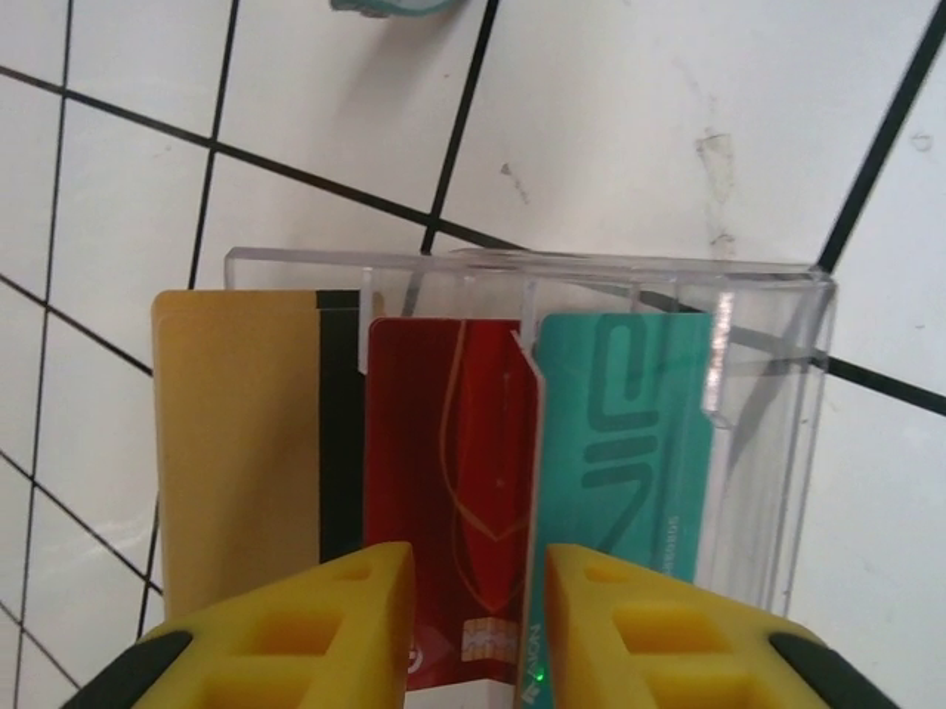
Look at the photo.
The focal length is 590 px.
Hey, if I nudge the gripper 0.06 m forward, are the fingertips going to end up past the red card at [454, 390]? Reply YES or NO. YES.
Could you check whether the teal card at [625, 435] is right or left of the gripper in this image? Right.
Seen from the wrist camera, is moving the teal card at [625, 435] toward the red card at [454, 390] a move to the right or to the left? Left.
